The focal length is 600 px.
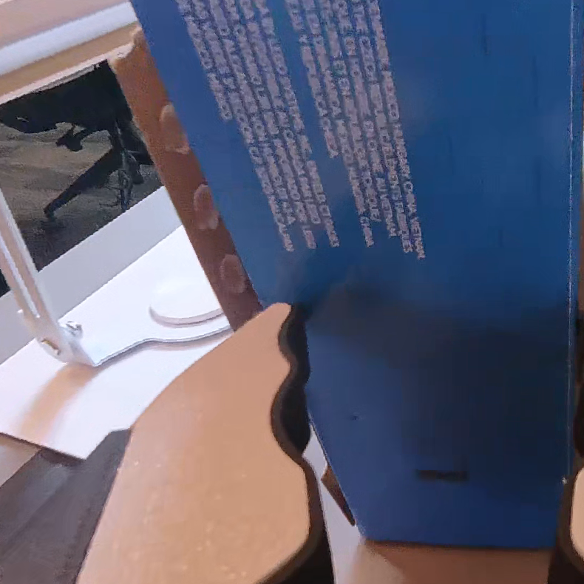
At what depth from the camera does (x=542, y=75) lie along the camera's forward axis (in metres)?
0.09

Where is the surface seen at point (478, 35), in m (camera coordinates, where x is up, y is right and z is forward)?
(0.038, 0.029, 0.089)

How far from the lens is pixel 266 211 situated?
0.403 feet

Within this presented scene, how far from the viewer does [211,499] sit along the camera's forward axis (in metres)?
0.08

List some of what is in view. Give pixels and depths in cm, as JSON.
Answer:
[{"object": "blue box", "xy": [349, 24], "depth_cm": 9.6}]

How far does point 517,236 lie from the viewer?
105mm

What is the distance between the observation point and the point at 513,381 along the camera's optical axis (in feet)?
0.42

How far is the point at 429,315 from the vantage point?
12.4cm

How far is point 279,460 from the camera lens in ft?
0.28

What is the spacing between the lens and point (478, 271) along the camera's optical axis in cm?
11.3
